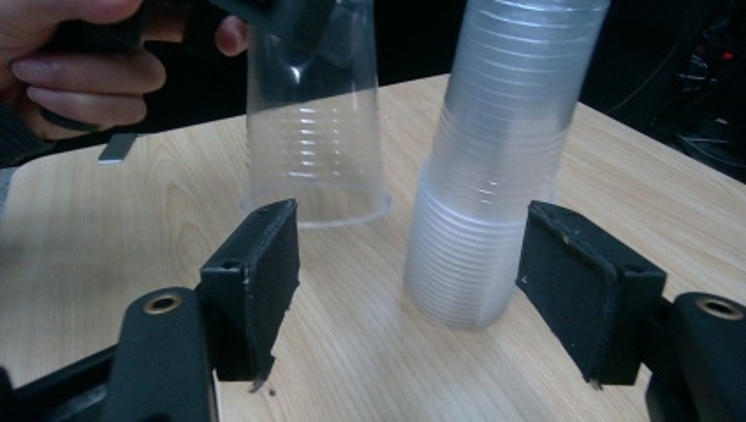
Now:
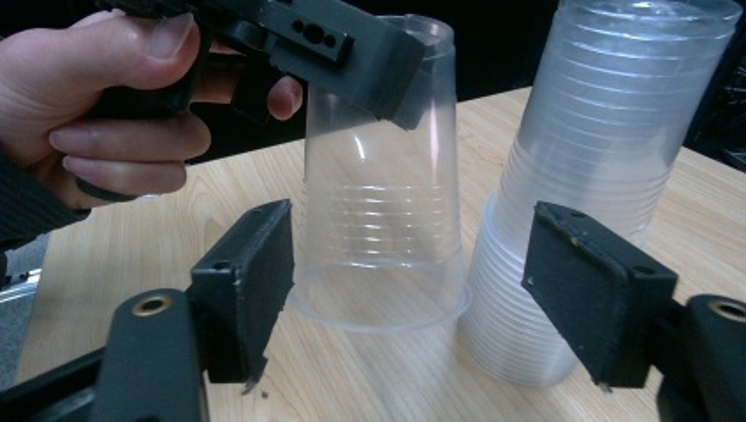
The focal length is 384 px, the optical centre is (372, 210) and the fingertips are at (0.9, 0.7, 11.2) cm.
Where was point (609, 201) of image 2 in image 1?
[522, 153]
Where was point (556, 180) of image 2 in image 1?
[477, 137]
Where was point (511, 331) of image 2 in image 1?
[447, 278]
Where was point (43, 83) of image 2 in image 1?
[3, 15]
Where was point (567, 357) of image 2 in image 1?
[495, 301]
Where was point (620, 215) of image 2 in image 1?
[530, 166]
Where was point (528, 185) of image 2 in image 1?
[455, 143]
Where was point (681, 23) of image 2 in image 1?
out of view
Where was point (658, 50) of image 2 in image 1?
[552, 19]
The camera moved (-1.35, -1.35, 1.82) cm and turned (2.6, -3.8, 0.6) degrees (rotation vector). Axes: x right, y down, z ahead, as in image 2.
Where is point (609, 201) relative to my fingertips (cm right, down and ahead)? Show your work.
Same point in image 1: (522, 153)
Lens distortion: small
With the camera's turn undone = (522, 153) rotated by (-2.6, 3.8, -0.6) degrees = (551, 168)
Shift in x = 551 - 609 = -58 px
Pixels from centre = 551 - 372 = 179 px
Depth = (focal length * move right - pixels from centre * move ahead) / shift = (384 * (-1.35) - 179 * 1.82) / (-58) = (-518.4 - 325.78) / (-58) = -844.18 / (-58) = 14.6 cm
Right of the camera = (x - centre x) * depth / focal length = (609 - 372) * 14.6 / 384 = 9.0 cm
Down from the camera = (y - centre y) * depth / focal length = (201 - 210) * 14.6 / 384 = -0.3 cm
From the fingertips = (right, down, depth) - fingertips = (9.0, -0.3, 14.6) - (0.9, 0.7, 11.2) = (8.1, -1.0, 3.4) cm
If I closed now, would that point be between the fingertips? no
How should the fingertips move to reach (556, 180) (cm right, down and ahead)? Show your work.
Same point in image 1: (477, 137)
Lens distortion: small
With the camera's turn undone = (477, 137) rotated by (-2.6, 3.8, -0.6) degrees = (503, 152)
Shift in x = 503 - 556 = -53 px
Pixels from centre = 503 - 372 = 131 px
Depth = (focal length * move right - pixels from centre * move ahead) / shift = (384 * (-1.35) - 131 * 1.82) / (-53) = (-518.4 - 238.42) / (-53) = -756.82 / (-53) = 14.3 cm
Right of the camera = (x - centre x) * depth / focal length = (556 - 372) * 14.3 / 384 = 6.9 cm
Down from the camera = (y - centre y) * depth / focal length = (180 - 210) * 14.3 / 384 = -1.1 cm
From the fingertips = (right, down, depth) - fingertips = (6.9, -1.1, 14.3) - (0.9, 0.7, 11.2) = (6.0, -1.8, 3.1) cm
If I closed now, would that point be between the fingertips? no
